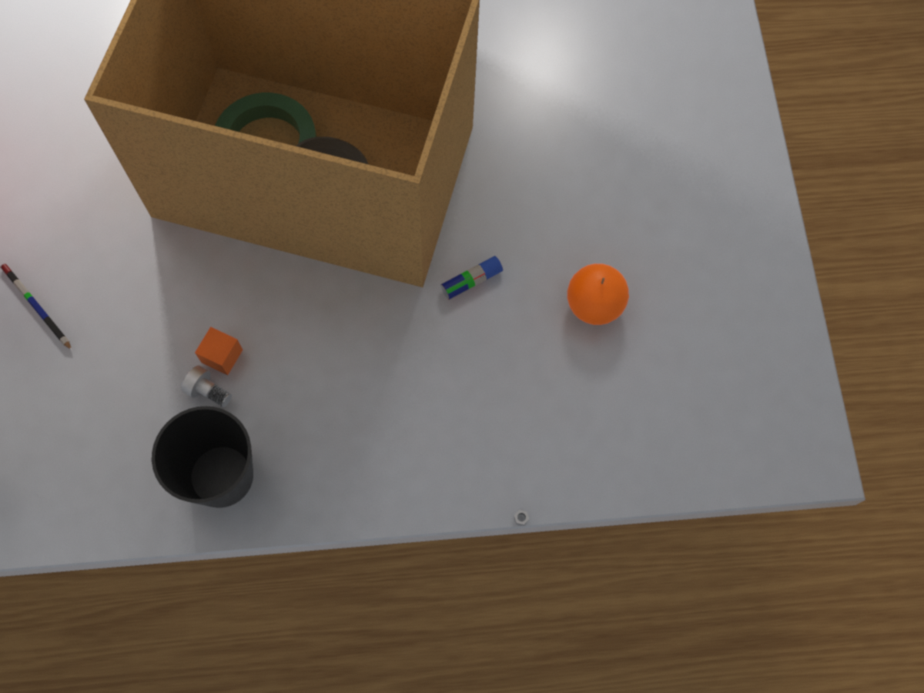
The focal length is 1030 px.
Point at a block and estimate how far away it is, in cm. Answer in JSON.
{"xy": [219, 350], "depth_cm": 101.3}
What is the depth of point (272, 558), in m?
1.591
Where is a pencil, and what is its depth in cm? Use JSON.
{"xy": [36, 306], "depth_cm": 105.1}
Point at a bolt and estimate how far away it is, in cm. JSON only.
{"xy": [204, 386], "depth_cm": 100.8}
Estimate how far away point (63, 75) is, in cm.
115.3
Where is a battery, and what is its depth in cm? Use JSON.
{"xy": [471, 277], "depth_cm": 105.9}
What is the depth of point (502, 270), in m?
1.071
